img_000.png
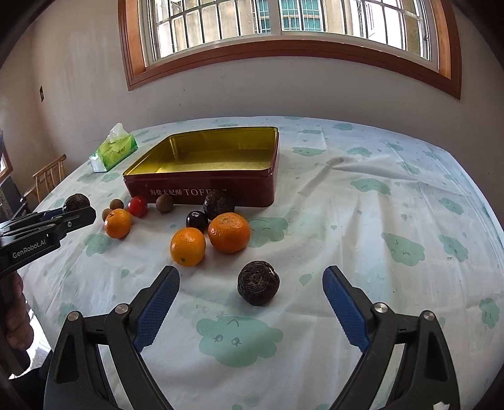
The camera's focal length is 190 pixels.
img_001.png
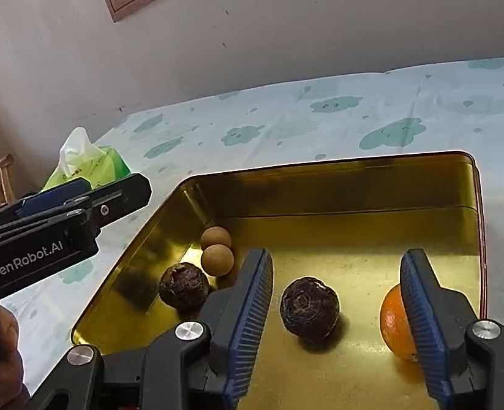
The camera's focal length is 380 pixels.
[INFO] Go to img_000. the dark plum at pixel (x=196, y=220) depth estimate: 21.0 centimeters
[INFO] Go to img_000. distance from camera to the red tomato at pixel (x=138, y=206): 24.1 centimeters
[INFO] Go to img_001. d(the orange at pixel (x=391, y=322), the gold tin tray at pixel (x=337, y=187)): 12.2 centimeters
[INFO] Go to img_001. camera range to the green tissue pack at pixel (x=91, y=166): 47.0 centimeters
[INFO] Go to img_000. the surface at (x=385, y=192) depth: 24.4 centimeters
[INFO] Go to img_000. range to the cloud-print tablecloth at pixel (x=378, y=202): 22.8 centimeters
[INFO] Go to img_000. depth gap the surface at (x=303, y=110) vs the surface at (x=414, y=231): 44.0 centimeters
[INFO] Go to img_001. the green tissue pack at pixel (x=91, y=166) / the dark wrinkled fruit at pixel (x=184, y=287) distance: 28.5 centimeters
